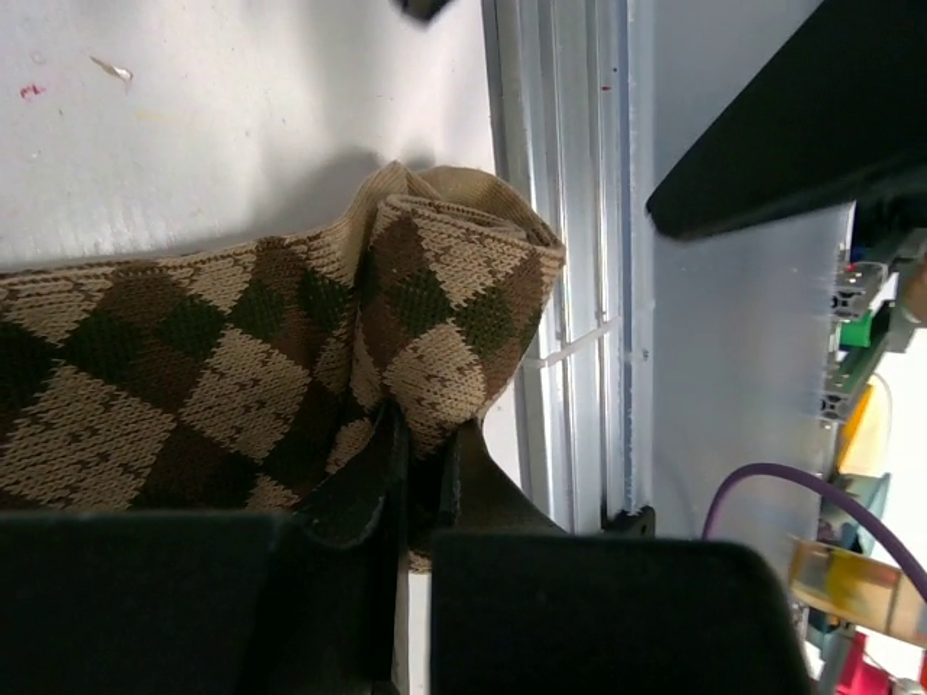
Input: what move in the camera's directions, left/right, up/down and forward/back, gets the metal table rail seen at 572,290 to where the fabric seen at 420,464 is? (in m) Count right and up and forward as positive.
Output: [-0.052, -0.045, -0.128]
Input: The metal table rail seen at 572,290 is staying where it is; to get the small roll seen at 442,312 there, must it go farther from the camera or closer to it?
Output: farther
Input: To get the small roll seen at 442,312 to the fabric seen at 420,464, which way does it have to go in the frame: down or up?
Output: down
